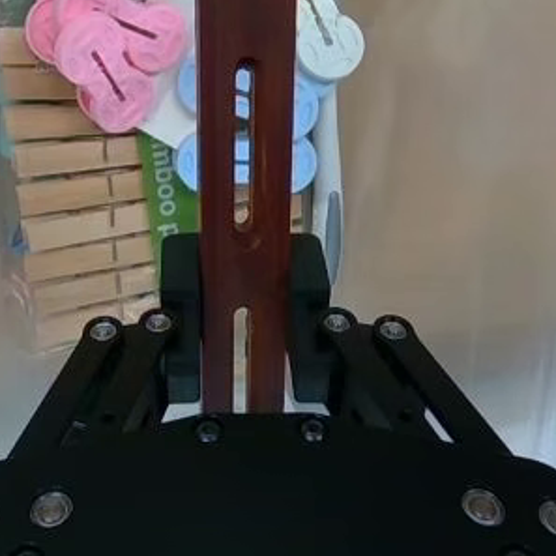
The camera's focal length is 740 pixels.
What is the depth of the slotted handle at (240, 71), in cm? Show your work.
Real size ≈ 2.1 cm
Edge pixels: (197, 71), (294, 71)
Size in the image = 294 − 197 = 97 px
Distance = focal length × real size ÷ size in the image = 740 × 2.1 ÷ 97 = 16.0 cm
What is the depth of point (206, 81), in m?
0.155
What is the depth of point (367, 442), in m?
0.120
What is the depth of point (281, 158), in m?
0.159
